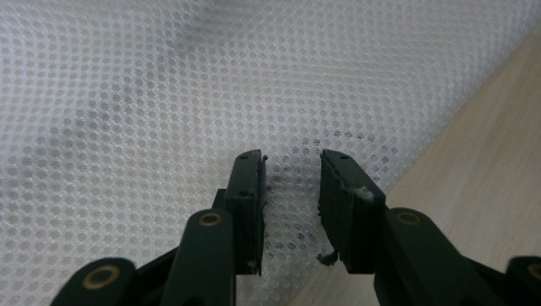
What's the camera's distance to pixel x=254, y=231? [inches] approximately 2.8 in
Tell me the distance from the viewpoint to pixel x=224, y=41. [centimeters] approximately 12.6 cm
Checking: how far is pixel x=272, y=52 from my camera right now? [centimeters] approximately 12.8 cm
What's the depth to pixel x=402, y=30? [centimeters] approximately 14.4 cm
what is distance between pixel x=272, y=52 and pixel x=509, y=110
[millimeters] approximately 120 mm
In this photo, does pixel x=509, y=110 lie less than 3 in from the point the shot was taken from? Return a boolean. false
